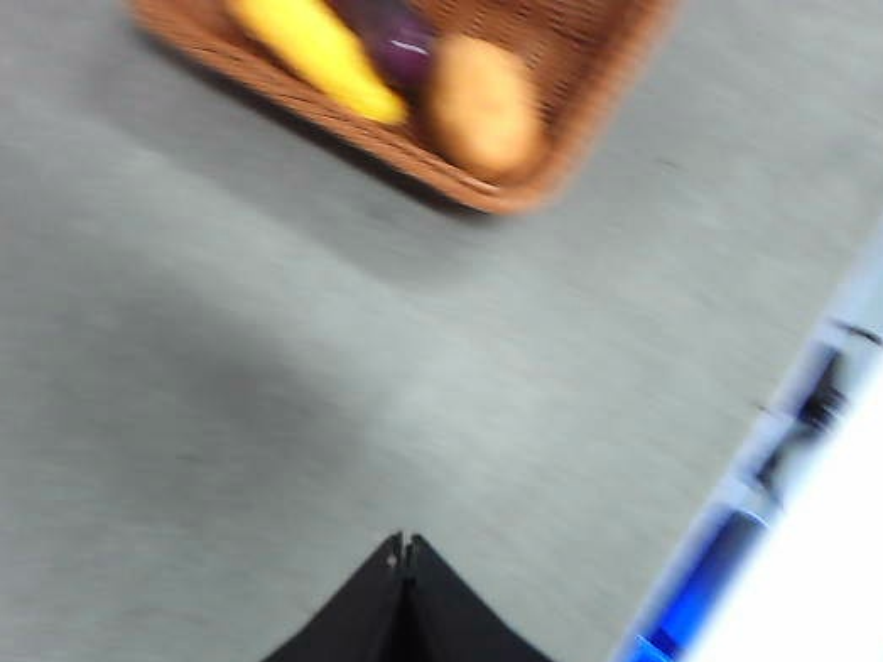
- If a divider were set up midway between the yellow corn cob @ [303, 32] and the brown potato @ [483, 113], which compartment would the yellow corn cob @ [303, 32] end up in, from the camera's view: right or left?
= left
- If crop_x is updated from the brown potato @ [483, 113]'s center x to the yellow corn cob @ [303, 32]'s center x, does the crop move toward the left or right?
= left
